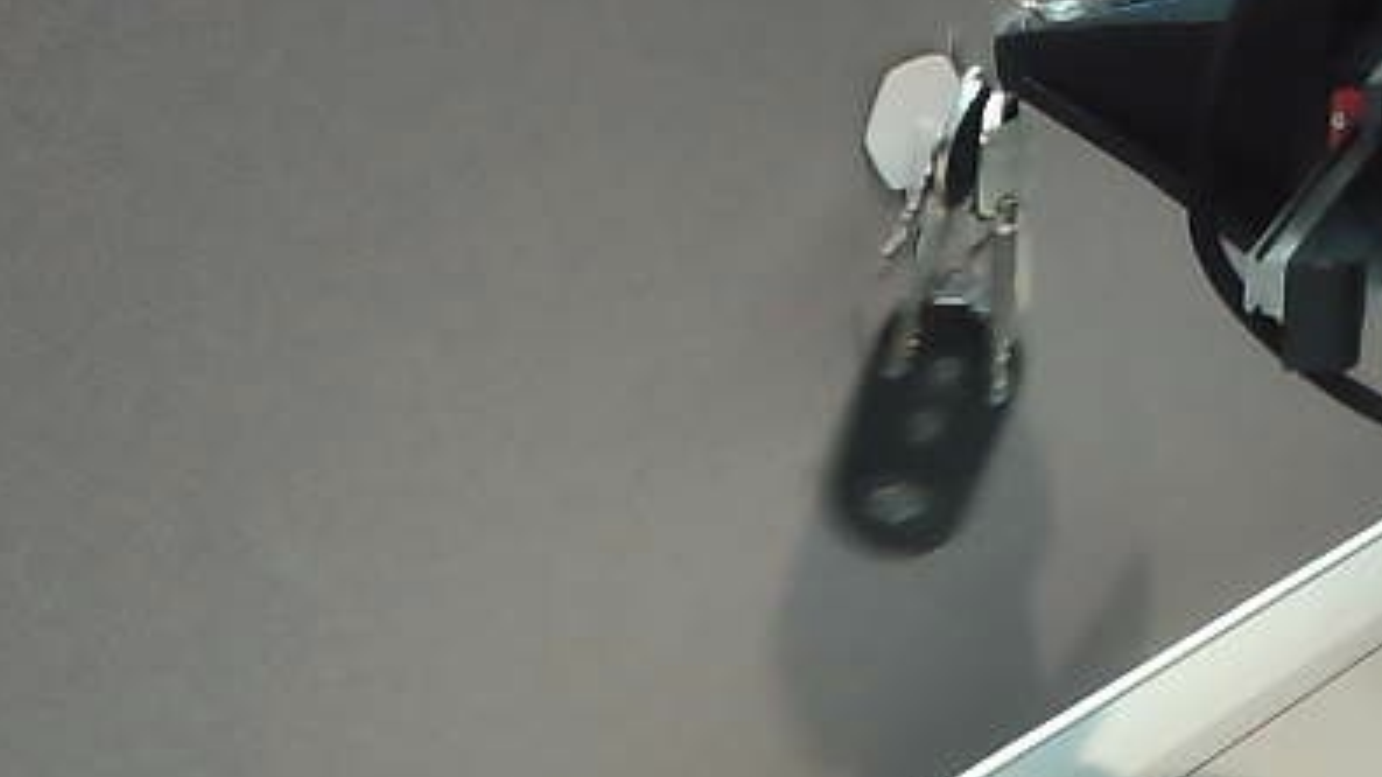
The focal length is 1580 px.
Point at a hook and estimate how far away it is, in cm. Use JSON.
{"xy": [907, 120], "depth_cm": 37.6}
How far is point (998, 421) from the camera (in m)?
0.455
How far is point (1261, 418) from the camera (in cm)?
55.3
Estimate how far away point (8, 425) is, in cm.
27.1
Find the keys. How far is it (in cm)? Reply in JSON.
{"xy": [935, 365], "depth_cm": 42.5}
